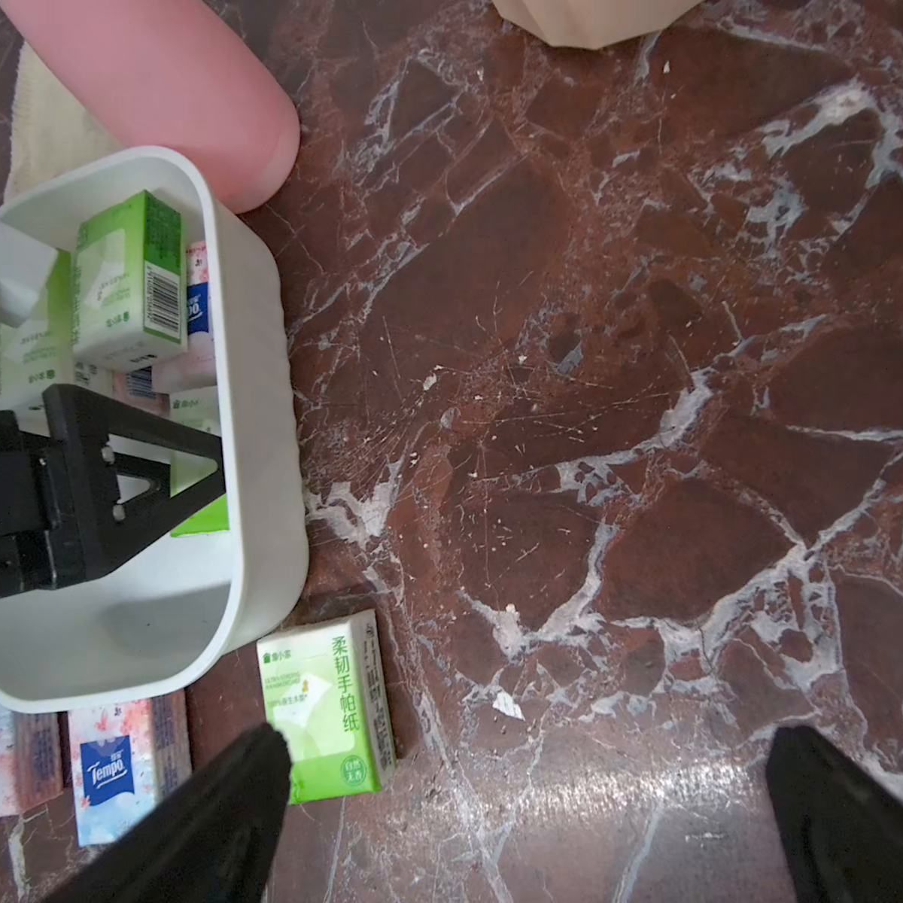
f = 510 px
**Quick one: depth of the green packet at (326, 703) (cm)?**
I'd estimate 23.9 cm.

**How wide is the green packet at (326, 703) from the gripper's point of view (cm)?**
5.7 cm wide.

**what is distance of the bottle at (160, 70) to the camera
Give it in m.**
I'd say 0.239 m.

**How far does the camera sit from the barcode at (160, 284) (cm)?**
Looks like 25.6 cm.

